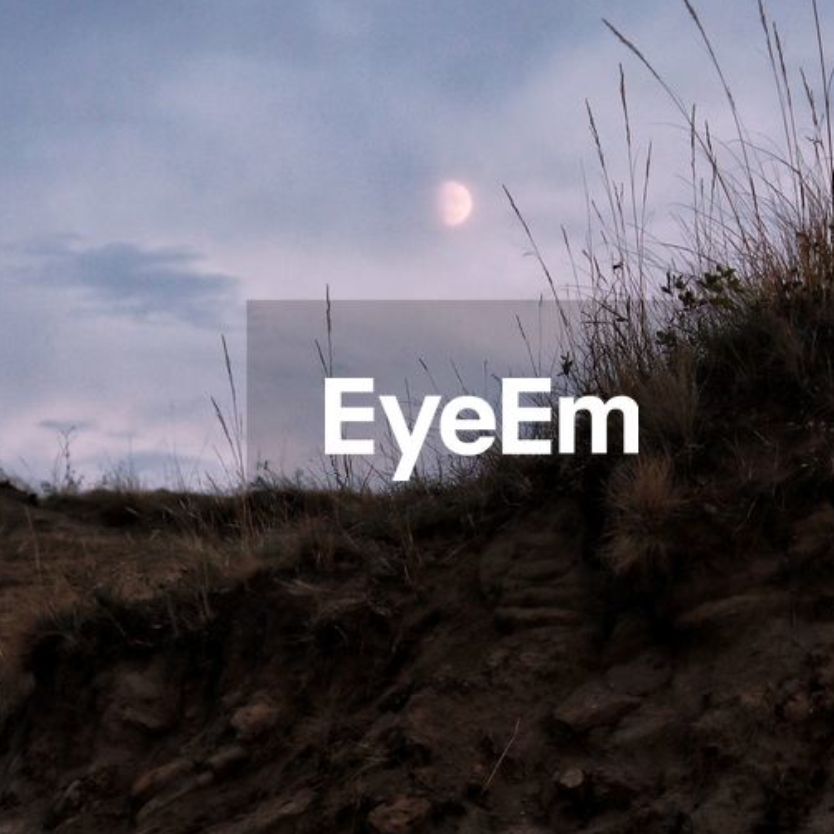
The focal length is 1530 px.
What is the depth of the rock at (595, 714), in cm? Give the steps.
Endpoints: (556, 738), (628, 686)
Physical size ≈ 25.6 cm
Size in pixels = √((628 - 556)² + (738 - 686)²) = 89 px
Distance from the camera = focal length × physical size / size in pixels = 1530 × 25.6 / 89 = 440.1 cm
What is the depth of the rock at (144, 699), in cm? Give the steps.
Endpoints: (111, 699), (179, 699)
Physical size ≈ 25.4 cm
Size in pixels = 179 - 111 = 68 px
Distance from the camera = focal length × physical size / size in pixels = 1530 × 25.4 / 68 = 571.5 cm
